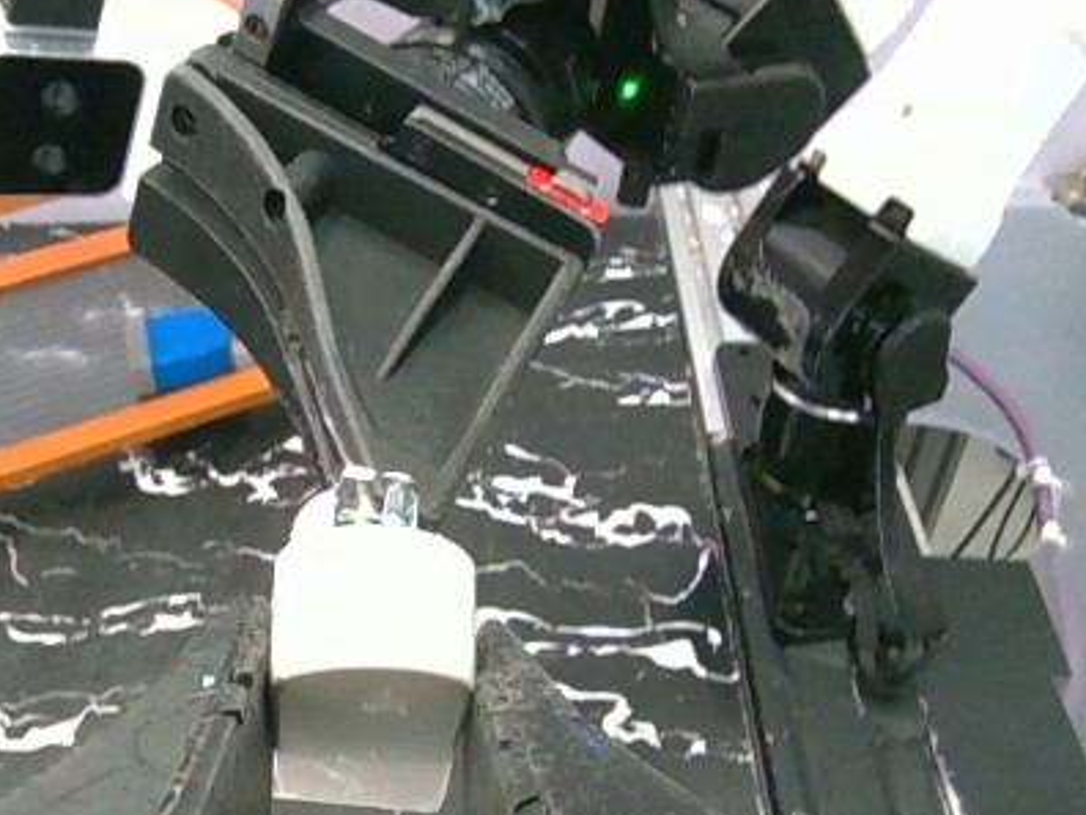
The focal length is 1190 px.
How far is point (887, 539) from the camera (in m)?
0.509
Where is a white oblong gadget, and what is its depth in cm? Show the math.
Location: (374, 585)
Endpoints: (272, 652), (472, 660)
Apparent size = sqrt((472 - 272)**2 + (660 - 652)**2) = 200 px
True size ~ 2.0 cm
Distance = focal length * true size / apparent size = 1190 * 2.0 / 200 = 11.9 cm
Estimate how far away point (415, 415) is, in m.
0.229
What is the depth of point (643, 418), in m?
0.600
